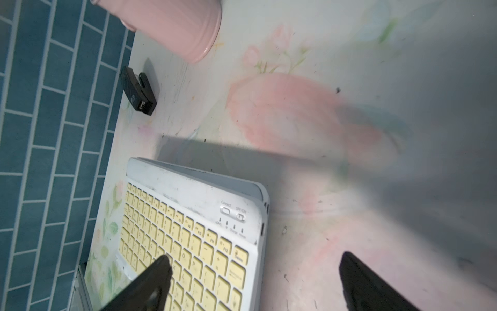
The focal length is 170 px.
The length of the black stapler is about 9.8 centimeters.
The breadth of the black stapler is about 4.6 centimeters.
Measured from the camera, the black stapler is 30.7 centimeters away.
